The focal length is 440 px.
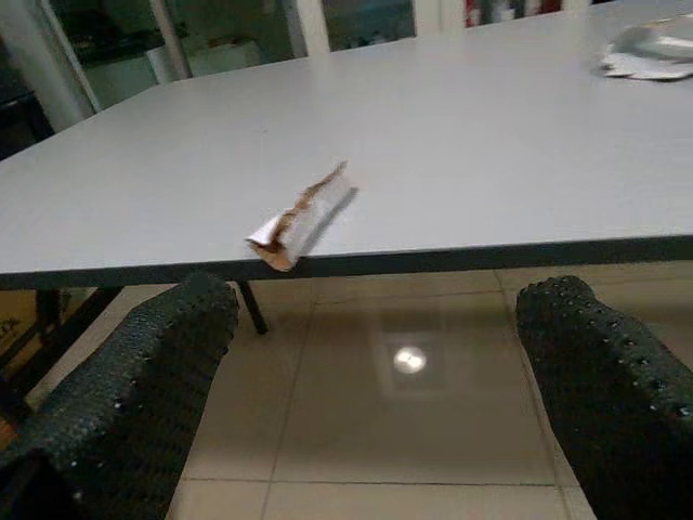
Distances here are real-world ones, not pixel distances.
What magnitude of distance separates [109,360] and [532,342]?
0.270ft

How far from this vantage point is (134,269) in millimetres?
299

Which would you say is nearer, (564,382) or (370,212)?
(564,382)

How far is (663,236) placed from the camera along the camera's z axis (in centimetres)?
21.8

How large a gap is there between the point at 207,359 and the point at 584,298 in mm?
75

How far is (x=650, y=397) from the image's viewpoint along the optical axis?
60 mm

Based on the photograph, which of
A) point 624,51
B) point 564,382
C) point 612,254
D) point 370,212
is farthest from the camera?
point 624,51

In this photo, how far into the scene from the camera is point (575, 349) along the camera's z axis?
0.079 metres

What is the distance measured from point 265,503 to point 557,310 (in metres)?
0.976

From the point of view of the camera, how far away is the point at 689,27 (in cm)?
39.6

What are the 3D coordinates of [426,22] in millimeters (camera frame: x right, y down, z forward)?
(216, -640, 1175)

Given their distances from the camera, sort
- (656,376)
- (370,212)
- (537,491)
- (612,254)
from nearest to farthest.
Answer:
1. (656,376)
2. (612,254)
3. (370,212)
4. (537,491)

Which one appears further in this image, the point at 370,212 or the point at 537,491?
the point at 537,491

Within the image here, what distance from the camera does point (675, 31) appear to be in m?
0.403

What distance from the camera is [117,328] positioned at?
0.072 meters

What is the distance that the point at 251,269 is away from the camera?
272 mm

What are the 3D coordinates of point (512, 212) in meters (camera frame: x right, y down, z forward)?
(0.101, -0.027, 0.263)

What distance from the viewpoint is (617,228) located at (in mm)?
231

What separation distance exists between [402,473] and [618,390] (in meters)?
0.926

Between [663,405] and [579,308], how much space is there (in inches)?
0.96

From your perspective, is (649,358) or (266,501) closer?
(649,358)

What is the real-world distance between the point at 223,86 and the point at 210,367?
0.774 meters

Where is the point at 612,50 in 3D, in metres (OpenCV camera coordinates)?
(0.273, -0.213, 0.444)
